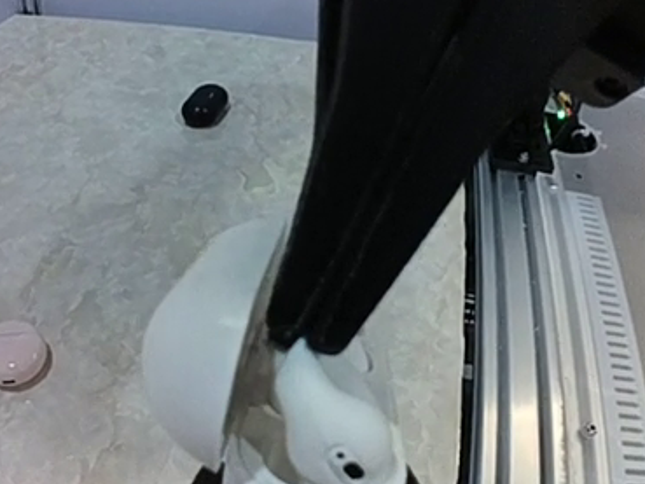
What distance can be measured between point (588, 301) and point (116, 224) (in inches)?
15.61

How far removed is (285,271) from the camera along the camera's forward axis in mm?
73

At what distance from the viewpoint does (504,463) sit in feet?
1.136

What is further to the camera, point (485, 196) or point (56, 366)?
point (485, 196)

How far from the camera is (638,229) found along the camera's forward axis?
20.88 inches

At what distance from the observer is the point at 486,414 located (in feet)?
1.220

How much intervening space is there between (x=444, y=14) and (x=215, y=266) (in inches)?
1.67

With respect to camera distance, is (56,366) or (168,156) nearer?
(56,366)

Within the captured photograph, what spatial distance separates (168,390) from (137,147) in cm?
54.0

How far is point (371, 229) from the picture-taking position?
0.231 feet

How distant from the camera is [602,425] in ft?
1.203

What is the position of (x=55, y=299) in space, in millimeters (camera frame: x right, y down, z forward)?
(-199, 46, 415)

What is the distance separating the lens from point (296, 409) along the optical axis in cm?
7.1

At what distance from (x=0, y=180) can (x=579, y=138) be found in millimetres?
618

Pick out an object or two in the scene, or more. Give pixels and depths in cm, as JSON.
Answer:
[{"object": "lid", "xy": [193, 366], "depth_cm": 6.8}]

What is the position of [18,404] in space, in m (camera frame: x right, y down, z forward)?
(-0.196, 0.110, 0.345)

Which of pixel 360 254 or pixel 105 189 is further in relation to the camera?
pixel 105 189

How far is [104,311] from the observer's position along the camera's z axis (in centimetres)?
41.2
